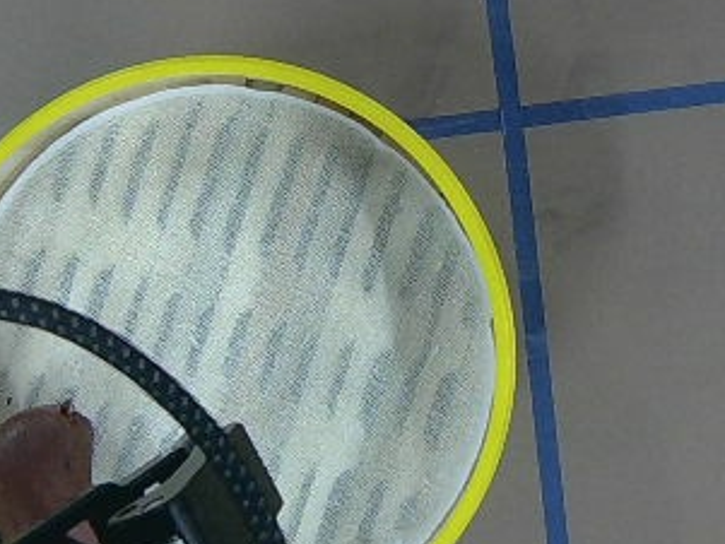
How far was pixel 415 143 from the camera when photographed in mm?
390

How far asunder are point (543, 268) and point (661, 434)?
3.80 inches

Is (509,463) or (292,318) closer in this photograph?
(292,318)

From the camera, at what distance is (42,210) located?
17.18 inches

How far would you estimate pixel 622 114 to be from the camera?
50.6cm

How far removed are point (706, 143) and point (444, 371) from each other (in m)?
0.18

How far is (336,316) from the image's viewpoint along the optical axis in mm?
435

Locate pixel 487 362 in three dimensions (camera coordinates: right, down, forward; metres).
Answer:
(0.048, 0.034, 0.425)

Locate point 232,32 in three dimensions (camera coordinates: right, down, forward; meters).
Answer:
(-0.060, -0.111, 0.514)

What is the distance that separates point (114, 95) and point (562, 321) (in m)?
0.23

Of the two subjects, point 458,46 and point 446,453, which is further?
point 458,46

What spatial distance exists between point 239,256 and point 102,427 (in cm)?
8.6

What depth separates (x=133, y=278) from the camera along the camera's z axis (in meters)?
0.44

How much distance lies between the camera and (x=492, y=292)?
1.271 ft

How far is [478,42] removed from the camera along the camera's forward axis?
50.7cm

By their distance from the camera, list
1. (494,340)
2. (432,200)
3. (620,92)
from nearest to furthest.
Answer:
(494,340) → (432,200) → (620,92)

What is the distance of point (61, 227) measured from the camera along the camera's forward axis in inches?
17.23

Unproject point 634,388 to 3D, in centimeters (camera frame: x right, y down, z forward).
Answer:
(12.8, 5.5, 52.1)

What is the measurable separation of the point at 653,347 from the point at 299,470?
7.20 inches

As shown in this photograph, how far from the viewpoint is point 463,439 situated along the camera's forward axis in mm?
429

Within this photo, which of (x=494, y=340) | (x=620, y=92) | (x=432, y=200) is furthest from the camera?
(x=620, y=92)

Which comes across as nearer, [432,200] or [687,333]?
[432,200]

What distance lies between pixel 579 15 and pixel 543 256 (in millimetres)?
113
